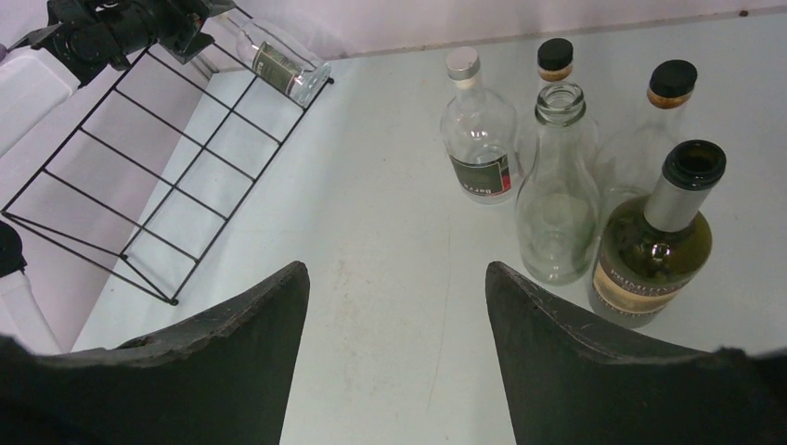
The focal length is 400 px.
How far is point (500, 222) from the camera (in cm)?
55.5
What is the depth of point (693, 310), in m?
0.436
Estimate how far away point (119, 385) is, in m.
0.051
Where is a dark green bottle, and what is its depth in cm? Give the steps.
Location: (657, 238)
Edge pixels: (634, 199), (703, 265)
Span in pixels = √((703 − 634)² + (265 − 199)²) = 95 px
Actual span ≈ 6.7 cm
Depth = focal length × actual span / span in pixels = 400 × 6.7 / 95 = 28.2 cm
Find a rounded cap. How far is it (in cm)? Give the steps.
Location: (695, 164)
Edge pixels: (683, 188), (707, 141)
Span in pixels = √((707 − 683)² + (188 − 141)²) = 53 px
Actual span ≈ 2.8 cm
Depth = focal length × actual span / span in pixels = 400 × 2.8 / 53 = 21.1 cm
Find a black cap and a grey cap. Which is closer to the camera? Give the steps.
Black cap: at (673, 79), depth ≈ 28.5 cm
Grey cap: at (463, 62), depth ≈ 39.0 cm
Depths: 28.5 < 39.0
Closer: black cap
